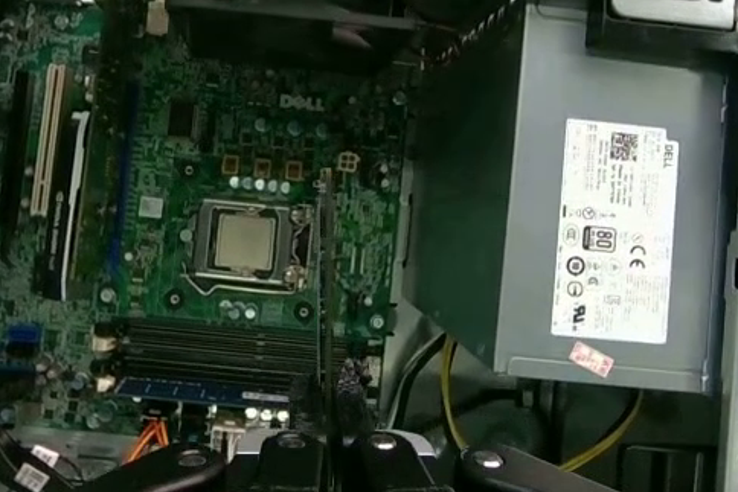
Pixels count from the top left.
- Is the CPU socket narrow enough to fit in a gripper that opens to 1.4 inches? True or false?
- false
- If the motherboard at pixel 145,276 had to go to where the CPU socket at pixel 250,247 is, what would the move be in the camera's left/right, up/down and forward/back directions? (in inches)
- 2.4 inches right, 0.7 inches up, 0.1 inches back
